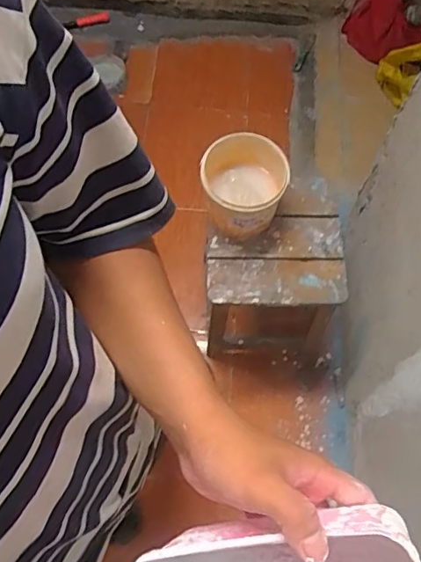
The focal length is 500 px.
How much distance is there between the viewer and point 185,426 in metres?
0.359

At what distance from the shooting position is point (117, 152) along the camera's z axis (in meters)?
0.364

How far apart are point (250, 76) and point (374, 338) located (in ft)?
3.501

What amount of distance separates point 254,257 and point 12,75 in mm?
824

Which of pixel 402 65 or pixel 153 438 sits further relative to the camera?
pixel 402 65

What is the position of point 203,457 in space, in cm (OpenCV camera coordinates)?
(-0.4, 11.7, 34.2)

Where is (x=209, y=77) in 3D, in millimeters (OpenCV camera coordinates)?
(-1, -705, 1734)

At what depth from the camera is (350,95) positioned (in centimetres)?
172.6

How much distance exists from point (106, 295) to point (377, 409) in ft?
3.214

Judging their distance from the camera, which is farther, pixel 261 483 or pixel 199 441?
pixel 199 441

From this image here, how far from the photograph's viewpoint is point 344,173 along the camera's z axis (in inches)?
63.88

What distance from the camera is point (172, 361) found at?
1.239 feet

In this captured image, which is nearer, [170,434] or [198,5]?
[170,434]

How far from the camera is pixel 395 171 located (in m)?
1.121

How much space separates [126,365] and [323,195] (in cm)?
82.8

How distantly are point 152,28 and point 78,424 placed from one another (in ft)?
5.977

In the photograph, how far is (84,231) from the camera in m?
0.402

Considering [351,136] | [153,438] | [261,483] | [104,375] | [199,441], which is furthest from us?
[351,136]

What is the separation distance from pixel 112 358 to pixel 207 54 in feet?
5.270

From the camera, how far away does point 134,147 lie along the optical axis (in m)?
0.367

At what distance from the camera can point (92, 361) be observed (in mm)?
373

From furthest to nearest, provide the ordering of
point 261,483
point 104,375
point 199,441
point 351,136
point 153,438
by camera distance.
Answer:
1. point 351,136
2. point 153,438
3. point 104,375
4. point 199,441
5. point 261,483

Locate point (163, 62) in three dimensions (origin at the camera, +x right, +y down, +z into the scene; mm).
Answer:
(-156, -734, 1696)
